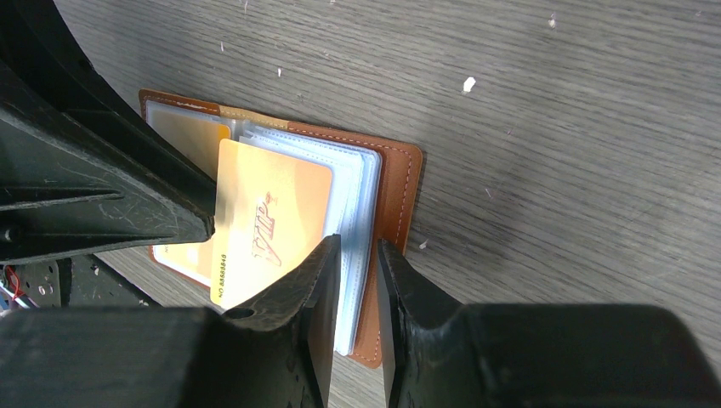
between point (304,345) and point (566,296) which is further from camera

Point (566,296)

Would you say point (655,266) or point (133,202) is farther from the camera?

Point (133,202)

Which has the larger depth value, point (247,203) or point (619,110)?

Point (247,203)

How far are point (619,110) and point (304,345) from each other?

10.9 cm

